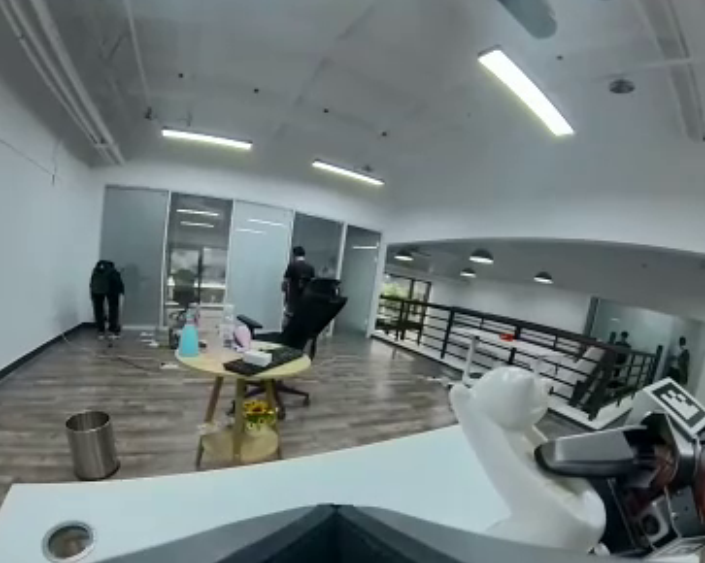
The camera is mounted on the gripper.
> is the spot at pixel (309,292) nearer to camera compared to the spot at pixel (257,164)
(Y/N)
Y
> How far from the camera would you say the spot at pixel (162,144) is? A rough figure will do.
About 4.4 meters
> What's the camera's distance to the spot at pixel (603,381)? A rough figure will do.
About 2.8 meters
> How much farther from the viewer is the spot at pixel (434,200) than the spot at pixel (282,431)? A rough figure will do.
About 3.5 meters
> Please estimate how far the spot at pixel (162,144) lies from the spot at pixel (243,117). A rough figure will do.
About 1.4 meters
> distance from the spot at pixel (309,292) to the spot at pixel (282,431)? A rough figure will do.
About 1.0 meters
